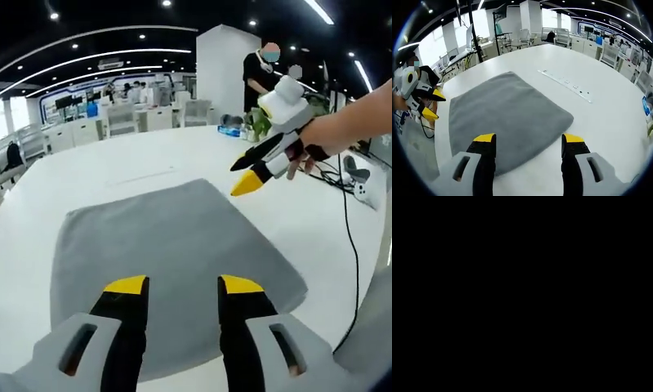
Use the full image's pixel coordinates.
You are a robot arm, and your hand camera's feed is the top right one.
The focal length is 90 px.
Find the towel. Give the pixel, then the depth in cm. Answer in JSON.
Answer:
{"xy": [501, 119], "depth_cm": 23.7}

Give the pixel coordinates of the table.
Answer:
[605,119]

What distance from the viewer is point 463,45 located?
9.230ft

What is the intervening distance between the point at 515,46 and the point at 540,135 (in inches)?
120.92

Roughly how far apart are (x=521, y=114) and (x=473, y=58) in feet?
7.480

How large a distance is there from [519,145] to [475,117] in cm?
16.3

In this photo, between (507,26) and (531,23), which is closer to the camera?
(531,23)

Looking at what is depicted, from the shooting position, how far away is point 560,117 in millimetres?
221

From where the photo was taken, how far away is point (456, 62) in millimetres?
534

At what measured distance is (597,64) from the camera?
45.2cm

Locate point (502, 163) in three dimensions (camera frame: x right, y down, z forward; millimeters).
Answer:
(-47, 146, 152)

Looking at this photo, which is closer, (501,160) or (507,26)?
(501,160)

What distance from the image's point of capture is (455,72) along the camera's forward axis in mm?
2633

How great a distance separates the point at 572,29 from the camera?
3.816 metres

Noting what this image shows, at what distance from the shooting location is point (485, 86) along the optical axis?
366 millimetres

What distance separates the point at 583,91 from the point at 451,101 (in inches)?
22.88

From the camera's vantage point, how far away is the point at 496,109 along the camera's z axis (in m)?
0.268

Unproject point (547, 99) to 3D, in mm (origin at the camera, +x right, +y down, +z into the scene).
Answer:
(80, 3, 275)

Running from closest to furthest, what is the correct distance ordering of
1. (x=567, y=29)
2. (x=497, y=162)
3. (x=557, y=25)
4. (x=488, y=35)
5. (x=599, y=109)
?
1. (x=497, y=162)
2. (x=599, y=109)
3. (x=567, y=29)
4. (x=488, y=35)
5. (x=557, y=25)
